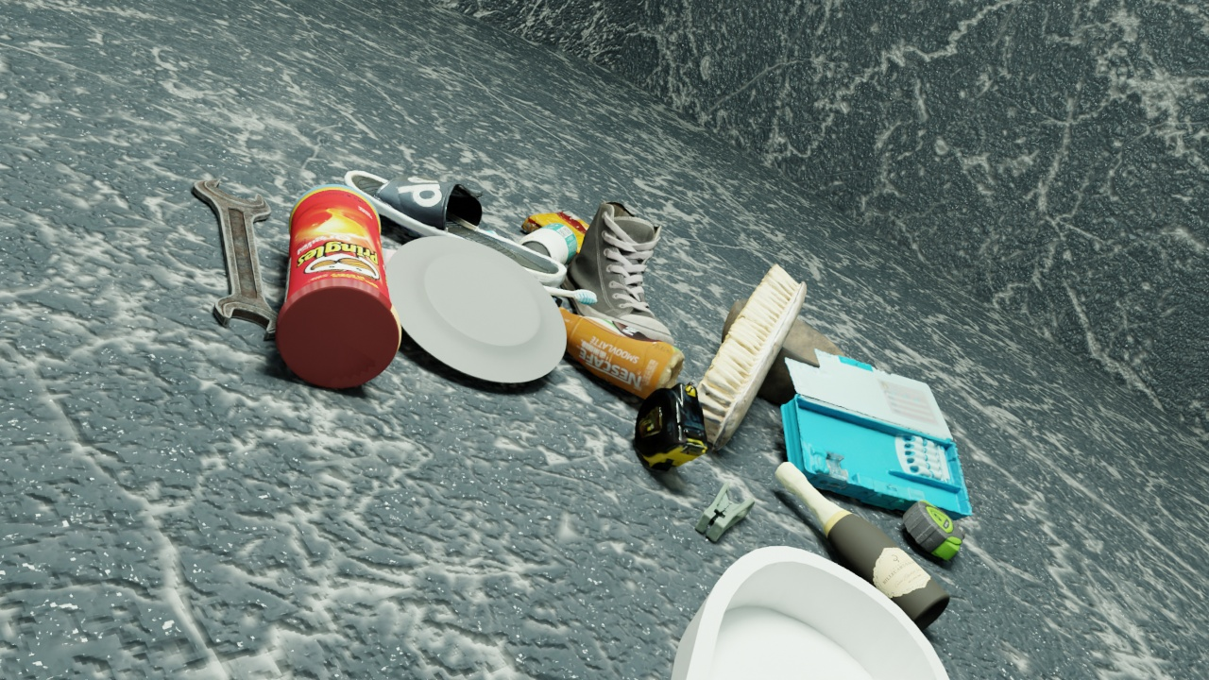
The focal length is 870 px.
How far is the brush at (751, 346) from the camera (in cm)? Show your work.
Edges: (804, 282), (712, 448)
Actual size across the view: about 19.9 cm
Size in pixels = sqrt((804 - 712)^2 + (448 - 282)^2) = 190 px
Depth = focal length * actual size / size in pixels = 870 * 19.9 / 190 = 91.1 cm
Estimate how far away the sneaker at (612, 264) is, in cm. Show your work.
Edges: (624, 205), (624, 333)
Actual size across the view: about 14.4 cm
Size in pixels = 333 - 205 = 128 px
Depth = focal length * actual size / size in pixels = 870 * 14.4 / 128 = 97.9 cm
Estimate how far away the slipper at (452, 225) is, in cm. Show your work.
Edges: (344, 178), (565, 266)
Actual size across the view: about 26.1 cm
Size in pixels = sqrt((565 - 344)^2 + (266 - 178)^2) = 238 px
Depth = focal length * actual size / size in pixels = 870 * 26.1 / 238 = 95.4 cm
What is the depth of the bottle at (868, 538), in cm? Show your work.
Edges: (775, 471), (941, 614)
Actual size across the view: about 19.2 cm
Size in pixels = sqrt((941 - 775)^2 + (614 - 471)^2) = 219 px
Depth = focal length * actual size / size in pixels = 870 * 19.2 / 219 = 76.3 cm
